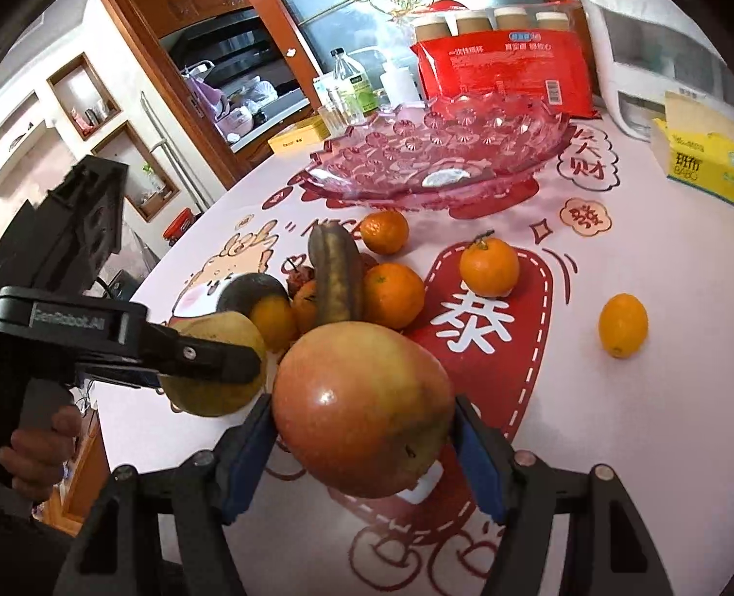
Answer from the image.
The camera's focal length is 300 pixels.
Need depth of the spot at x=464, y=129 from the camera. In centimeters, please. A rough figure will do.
About 32 centimeters.

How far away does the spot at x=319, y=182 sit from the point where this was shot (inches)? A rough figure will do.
I'd estimate 10 inches.

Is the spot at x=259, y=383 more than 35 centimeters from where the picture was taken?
no

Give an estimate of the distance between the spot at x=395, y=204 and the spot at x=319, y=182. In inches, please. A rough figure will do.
The distance is about 4 inches.

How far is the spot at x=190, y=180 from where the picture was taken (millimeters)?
Estimated at 1346 millimeters.

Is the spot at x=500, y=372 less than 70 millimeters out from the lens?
no

